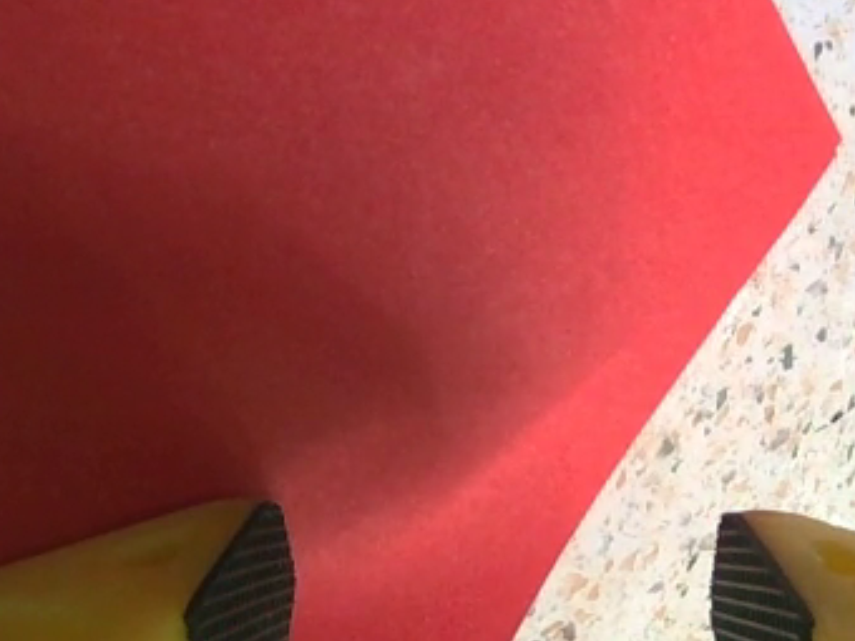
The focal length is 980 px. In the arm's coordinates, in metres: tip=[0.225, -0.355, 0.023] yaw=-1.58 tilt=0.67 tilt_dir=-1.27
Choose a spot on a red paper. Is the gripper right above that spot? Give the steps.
Red paper: at (187, 49)
Spot straight below the gripper: (423, 493)
Error right in the image ~ -0.020 m
Error up in the image ~ 0.049 m
Image right, in the arm's axes = (cos(yaw), sin(yaw)) = (cos(-1.58), sin(-1.58)) = (-0.009, -1.000)
Image up, in the arm's axes = (-sin(yaw), cos(yaw)) = (1.000, -0.009)
Move = error right * image right + error up * image up = -0.020 * (-0.009, -1.000) + 0.049 * (1.000, -0.009) = (0.049, 0.020) m
Goal = tip + move = (0.225, -0.355) + (0.049, 0.020) = (0.274, -0.335) m
Distance to move = sqrt(0.049**2 + 0.020**2) = 0.053 m
Lined up (within 0.02 m)? 0.053 >= 0.02, so no
